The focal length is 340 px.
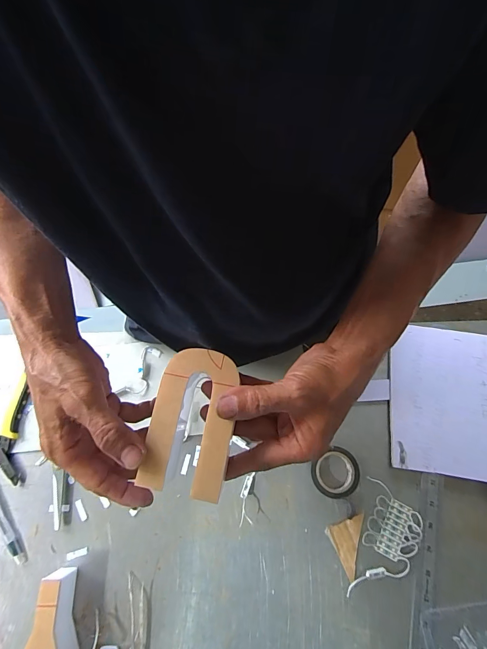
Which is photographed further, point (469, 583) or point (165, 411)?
point (469, 583)

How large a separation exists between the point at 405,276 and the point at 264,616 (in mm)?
410

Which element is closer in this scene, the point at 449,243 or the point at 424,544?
the point at 449,243

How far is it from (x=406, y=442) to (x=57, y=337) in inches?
16.88

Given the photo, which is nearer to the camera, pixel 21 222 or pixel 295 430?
pixel 295 430

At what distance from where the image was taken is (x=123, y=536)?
1.402 ft

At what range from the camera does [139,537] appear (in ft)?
1.402

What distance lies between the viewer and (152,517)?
43.7cm

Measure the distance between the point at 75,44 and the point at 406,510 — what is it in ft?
1.734

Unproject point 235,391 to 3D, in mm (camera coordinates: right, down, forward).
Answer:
(-6, 51, 265)

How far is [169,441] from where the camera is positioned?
0.265m

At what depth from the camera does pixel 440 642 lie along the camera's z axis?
38.3 centimetres

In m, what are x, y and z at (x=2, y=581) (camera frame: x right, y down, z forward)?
(-0.288, 0.307, 0.412)

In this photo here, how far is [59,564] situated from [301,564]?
0.962 feet

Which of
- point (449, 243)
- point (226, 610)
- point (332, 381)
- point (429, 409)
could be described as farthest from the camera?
point (429, 409)

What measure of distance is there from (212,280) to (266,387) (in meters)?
0.095

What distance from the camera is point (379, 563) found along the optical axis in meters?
0.411

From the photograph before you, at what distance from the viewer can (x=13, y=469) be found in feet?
1.474

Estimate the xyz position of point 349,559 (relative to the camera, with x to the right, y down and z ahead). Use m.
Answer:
(0.128, 0.282, 0.413)

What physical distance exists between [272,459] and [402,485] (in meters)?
0.258

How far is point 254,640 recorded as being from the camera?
0.390 metres

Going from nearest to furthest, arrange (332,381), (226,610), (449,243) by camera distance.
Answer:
(332,381)
(449,243)
(226,610)

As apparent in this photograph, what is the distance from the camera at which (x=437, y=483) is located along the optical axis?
44.2 centimetres
